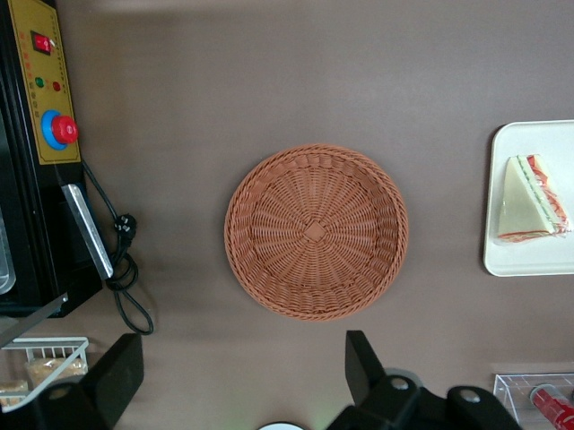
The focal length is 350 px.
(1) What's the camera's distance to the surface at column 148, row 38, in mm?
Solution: 550
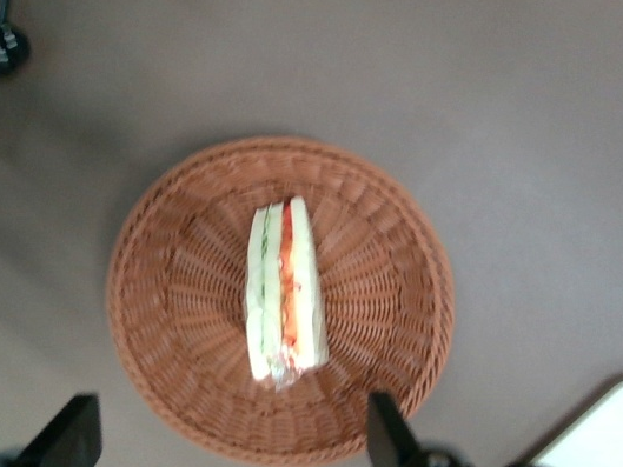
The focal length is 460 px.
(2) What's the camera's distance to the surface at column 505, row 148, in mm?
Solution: 406
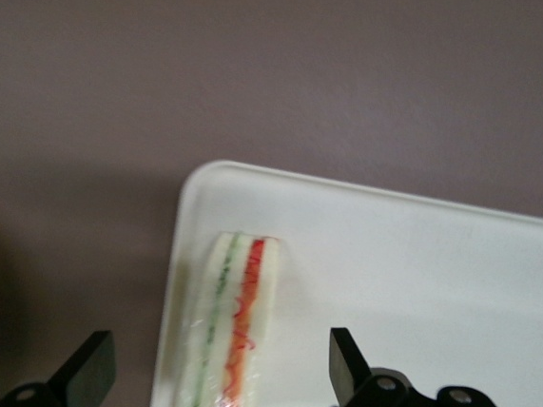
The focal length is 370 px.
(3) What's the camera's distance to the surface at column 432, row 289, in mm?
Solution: 305
